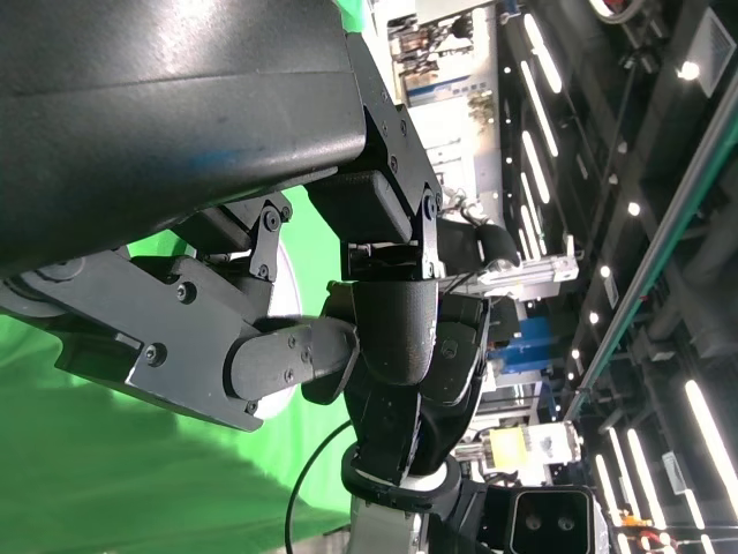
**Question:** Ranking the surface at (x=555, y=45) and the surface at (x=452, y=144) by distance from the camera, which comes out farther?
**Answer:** surface at (x=452, y=144)

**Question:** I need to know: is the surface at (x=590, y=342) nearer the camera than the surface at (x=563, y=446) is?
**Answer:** no

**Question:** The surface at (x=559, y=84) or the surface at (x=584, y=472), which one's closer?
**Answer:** surface at (x=559, y=84)

